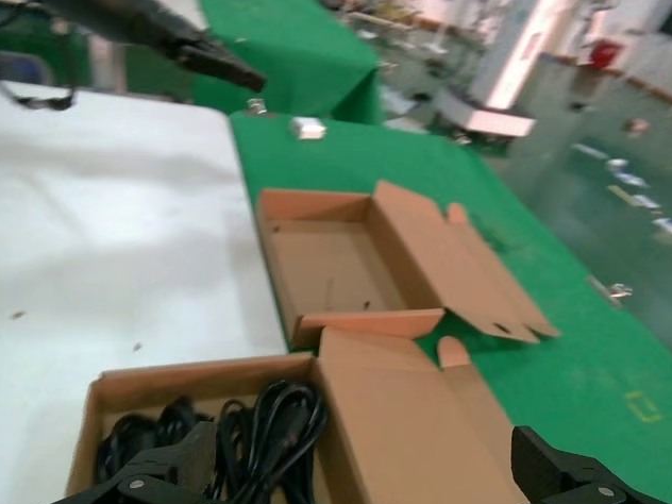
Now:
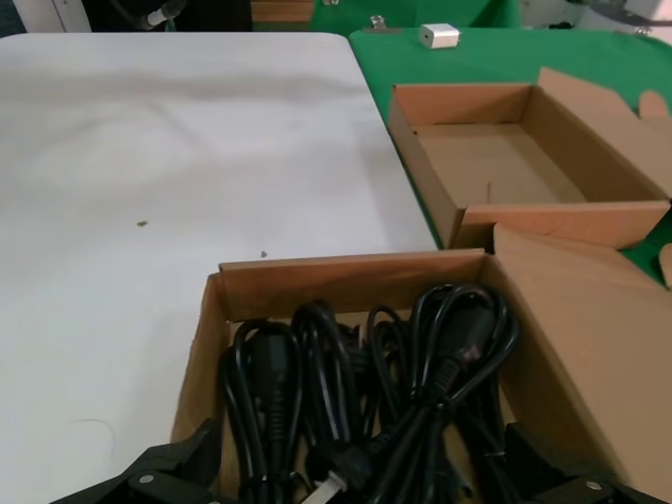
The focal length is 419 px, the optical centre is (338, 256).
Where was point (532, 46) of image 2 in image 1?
[381, 145]
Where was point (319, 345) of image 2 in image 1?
[181, 434]
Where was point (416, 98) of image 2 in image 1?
[279, 198]
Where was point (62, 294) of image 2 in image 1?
out of view
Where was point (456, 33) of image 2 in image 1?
[322, 128]
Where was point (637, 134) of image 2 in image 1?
[439, 243]
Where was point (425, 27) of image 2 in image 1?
[296, 119]
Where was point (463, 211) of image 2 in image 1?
[301, 317]
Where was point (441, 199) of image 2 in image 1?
[288, 302]
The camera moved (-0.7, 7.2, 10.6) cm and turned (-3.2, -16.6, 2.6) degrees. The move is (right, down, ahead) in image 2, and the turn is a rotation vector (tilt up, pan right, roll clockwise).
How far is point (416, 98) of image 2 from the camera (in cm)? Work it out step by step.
Same point in image 1: (279, 198)
Lens distortion: small
With the camera's turn undone = (279, 198) rotated by (3.2, 16.6, -2.6) degrees = (398, 174)
Disparity in y = 174 - 98 = 76 px
Pixels from centre = 174 - 256 = -82 px
Depth = (focal length × move down - pixels from centre × move ahead) / disparity = (419 × 7.2 - (-82) × 10.6) / 76 = (3016.8 - (-869.2)) / 76 = 3886 / 76 = 51.1 cm
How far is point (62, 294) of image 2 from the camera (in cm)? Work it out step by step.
Same point in image 1: out of view, so can't triangulate
Depth ≈ 30.8 cm
